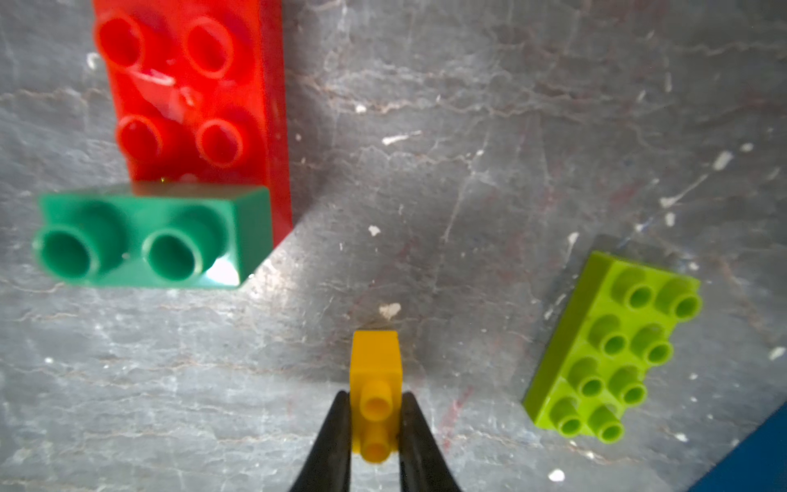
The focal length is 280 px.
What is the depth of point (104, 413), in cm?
10.6
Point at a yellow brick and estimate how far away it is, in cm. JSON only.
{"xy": [375, 361], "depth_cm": 8.5}
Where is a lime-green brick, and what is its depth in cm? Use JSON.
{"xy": [629, 303], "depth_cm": 8.6}
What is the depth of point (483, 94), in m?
0.078
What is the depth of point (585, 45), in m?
0.075
